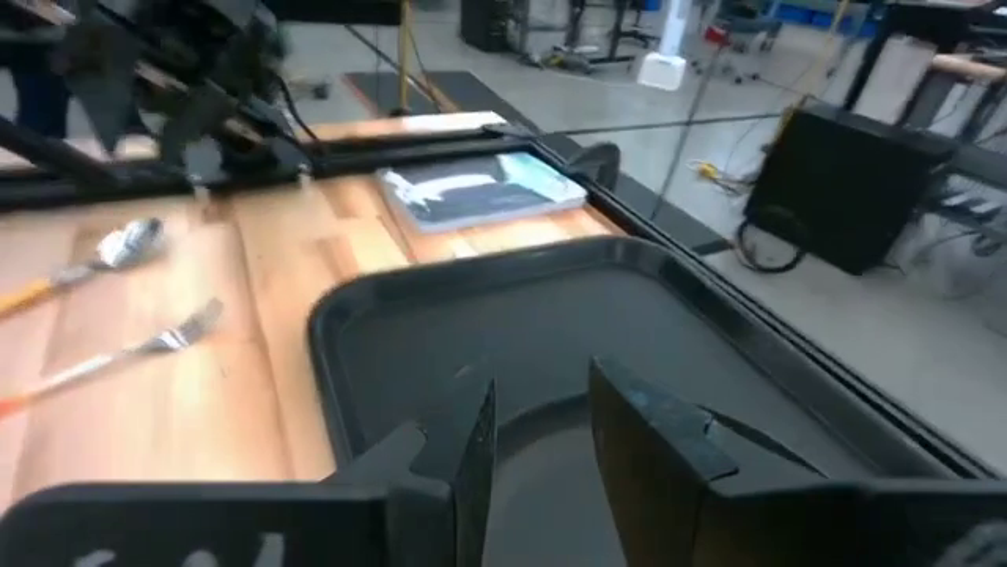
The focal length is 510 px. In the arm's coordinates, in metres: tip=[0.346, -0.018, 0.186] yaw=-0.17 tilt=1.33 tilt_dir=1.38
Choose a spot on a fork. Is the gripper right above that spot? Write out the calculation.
Fork: pixel (183, 336)
Going straight down, the gripper lands: below the picture
Offset right in the picture ≈ -0.235 m
Offset up in the picture ≈ 0.212 m
Picture right, in the arm's axes = (cos(yaw), sin(yaw)) = (cos(-0.17), sin(-0.17)) = (0.986, -0.169)
Picture up, in the arm's axes = (-sin(yaw), cos(yaw)) = (0.169, 0.986)
Move = offset right * picture right + offset up * picture up = -0.235 * (0.986, -0.169) + 0.212 * (0.169, 0.986) = (-0.196, 0.249) m
New position = tip + move = (0.346, -0.018) + (-0.196, 0.249) = (0.150, 0.231) m
Distance to move = sqrt((-0.196)^2 + 0.249^2) = 0.317 m
Lined up (within 0.02 m)? 0.317 >= 0.02, so no
